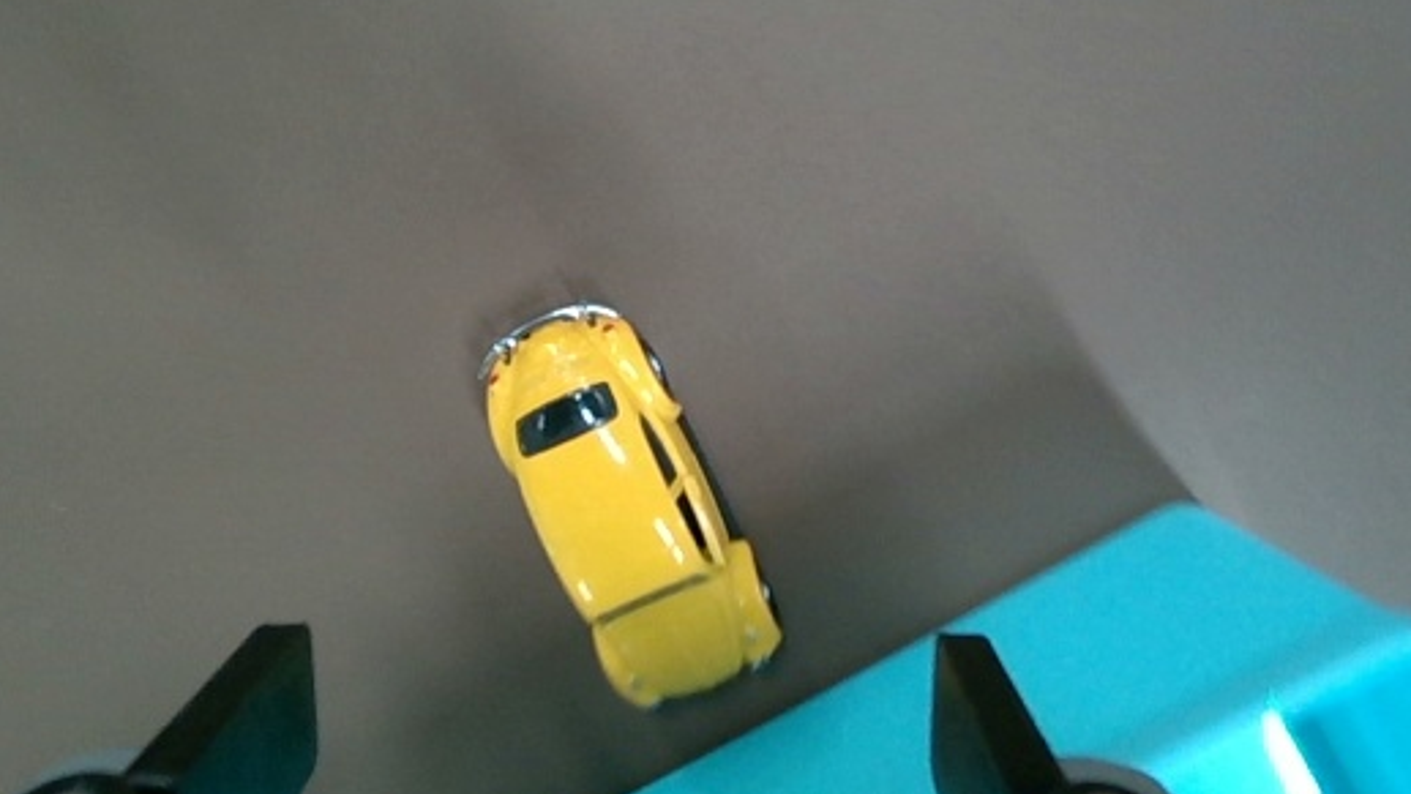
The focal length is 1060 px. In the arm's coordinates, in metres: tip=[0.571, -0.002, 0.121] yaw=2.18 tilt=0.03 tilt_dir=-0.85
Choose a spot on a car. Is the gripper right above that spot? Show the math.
Car: at (623, 500)
Where the gripper would land: (666, 463)
Error right in the picture ~ -0.011 m
Error up in the picture ~ -0.008 m
Picture right, in the arm's axes = (cos(yaw), sin(yaw)) = (cos(2.18), sin(2.18)) = (-0.572, 0.820)
Picture up, in the arm's axes = (-sin(yaw), cos(yaw)) = (-0.820, -0.572)
Move = error right * picture right + error up * picture up = -0.011 * (-0.572, 0.820) + (-0.008) * (-0.820, -0.572) = (0.013, -0.004) m
Target = tip + move = (0.571, -0.002) + (0.013, -0.004) = (0.584, -0.006) m
Distance to move = sqrt(0.013**2 + (-0.004)**2) = 0.014 m
Lined up (within 0.02 m)? 0.014 < 0.02, so yes
